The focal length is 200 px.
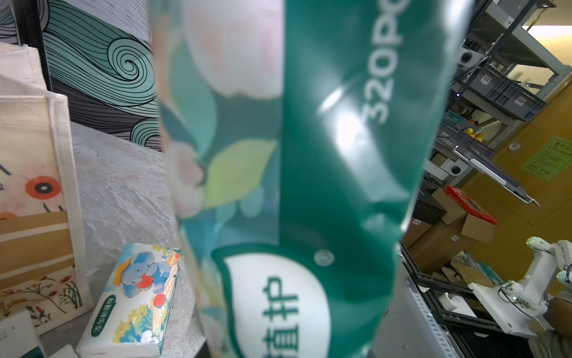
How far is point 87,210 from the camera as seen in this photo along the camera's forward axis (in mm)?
407

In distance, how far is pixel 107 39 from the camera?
527mm

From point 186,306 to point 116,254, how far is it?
0.160 m

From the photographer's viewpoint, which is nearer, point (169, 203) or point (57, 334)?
point (57, 334)

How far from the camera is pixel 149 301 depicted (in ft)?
0.950

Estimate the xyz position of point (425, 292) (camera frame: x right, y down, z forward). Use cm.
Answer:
(47.0, 33.8, 65.7)

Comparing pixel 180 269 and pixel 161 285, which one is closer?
pixel 161 285

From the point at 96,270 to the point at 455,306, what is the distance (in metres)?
0.955

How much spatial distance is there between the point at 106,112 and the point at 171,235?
465 millimetres

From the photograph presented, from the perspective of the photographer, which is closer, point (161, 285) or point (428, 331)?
point (161, 285)

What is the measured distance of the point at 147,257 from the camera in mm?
330

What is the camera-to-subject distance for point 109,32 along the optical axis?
0.521 m

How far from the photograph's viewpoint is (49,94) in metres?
0.164

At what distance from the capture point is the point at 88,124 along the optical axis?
0.634 metres

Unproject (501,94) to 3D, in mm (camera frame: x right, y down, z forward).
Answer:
(1850, -694, 1684)

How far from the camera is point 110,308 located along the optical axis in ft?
0.884

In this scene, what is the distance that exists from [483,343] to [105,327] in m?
0.960

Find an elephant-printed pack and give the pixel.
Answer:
[133, 294]
